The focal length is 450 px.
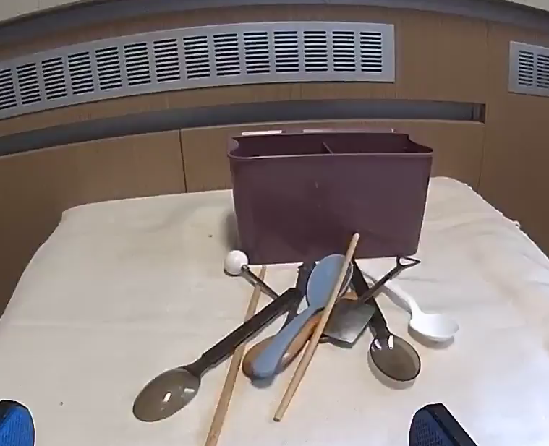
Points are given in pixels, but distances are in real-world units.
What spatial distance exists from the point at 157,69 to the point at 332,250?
1.036 ft

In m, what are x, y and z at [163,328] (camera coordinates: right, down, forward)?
(-0.085, 0.080, 0.326)

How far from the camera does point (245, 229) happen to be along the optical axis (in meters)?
0.400

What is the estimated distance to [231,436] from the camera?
0.233 m

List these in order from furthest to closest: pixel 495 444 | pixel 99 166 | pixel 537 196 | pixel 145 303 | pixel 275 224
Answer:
pixel 537 196 → pixel 99 166 → pixel 275 224 → pixel 145 303 → pixel 495 444

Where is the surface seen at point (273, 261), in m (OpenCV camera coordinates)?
(-0.001, 0.036, 0.414)

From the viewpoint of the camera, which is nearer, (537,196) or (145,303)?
(145,303)

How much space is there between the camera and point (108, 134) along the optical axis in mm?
555

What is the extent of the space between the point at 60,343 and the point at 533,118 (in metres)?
0.705

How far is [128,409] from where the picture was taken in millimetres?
251

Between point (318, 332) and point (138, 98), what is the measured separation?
1.273 feet

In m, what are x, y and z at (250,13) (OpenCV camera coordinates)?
(-0.023, -0.263, 0.513)

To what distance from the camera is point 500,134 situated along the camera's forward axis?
0.614 m

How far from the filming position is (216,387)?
0.270 meters

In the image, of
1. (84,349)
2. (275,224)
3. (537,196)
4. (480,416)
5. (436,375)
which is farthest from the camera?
(537,196)

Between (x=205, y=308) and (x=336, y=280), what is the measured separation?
0.358ft

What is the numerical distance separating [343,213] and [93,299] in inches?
9.25

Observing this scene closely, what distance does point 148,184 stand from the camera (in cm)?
58.3

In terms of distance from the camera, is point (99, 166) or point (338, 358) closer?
point (338, 358)

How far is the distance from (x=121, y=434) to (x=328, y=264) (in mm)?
221

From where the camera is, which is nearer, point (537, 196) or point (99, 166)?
point (99, 166)

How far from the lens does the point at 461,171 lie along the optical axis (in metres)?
0.631

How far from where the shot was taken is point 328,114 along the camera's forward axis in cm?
58.3
